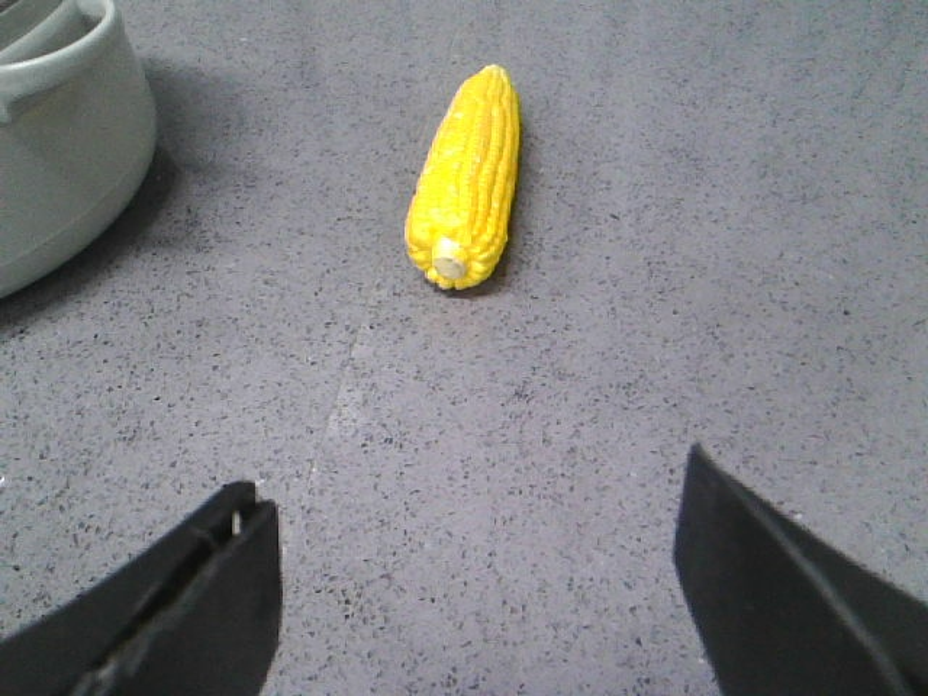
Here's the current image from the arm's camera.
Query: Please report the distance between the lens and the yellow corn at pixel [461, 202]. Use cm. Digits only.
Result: 34.2
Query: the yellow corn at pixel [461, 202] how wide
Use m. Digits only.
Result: 0.049
